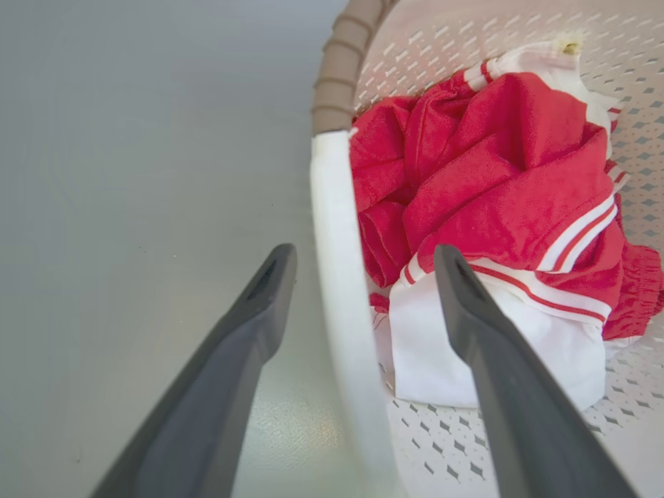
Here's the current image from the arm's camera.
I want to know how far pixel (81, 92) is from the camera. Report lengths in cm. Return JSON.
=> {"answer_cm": 19}
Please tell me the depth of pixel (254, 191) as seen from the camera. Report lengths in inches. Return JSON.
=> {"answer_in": 9}
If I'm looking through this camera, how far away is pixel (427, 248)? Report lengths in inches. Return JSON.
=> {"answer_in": 7}
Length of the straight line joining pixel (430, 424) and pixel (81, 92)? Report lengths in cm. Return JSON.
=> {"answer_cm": 26}
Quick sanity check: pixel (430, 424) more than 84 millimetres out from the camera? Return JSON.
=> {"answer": true}
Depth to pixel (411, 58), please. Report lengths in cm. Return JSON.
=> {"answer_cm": 15}
